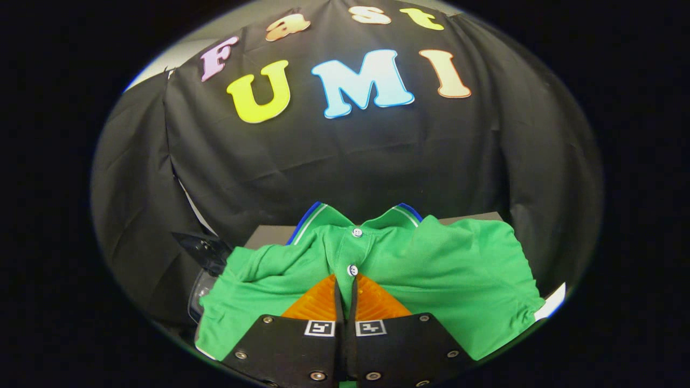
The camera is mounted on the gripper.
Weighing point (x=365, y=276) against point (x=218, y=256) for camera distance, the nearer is point (x=365, y=276).
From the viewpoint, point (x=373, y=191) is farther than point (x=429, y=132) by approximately 19.5 centimetres.
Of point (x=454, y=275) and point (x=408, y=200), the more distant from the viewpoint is point (x=408, y=200).
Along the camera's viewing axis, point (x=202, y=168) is 65.9 centimetres out.
